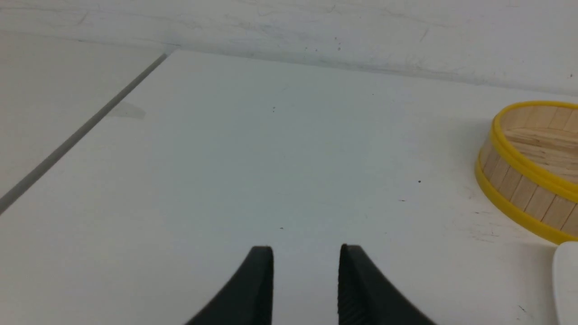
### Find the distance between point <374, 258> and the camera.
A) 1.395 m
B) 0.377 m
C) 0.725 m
B) 0.377 m

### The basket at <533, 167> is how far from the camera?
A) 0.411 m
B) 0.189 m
A) 0.411 m

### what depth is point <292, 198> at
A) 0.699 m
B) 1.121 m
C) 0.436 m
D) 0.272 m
C) 0.436 m

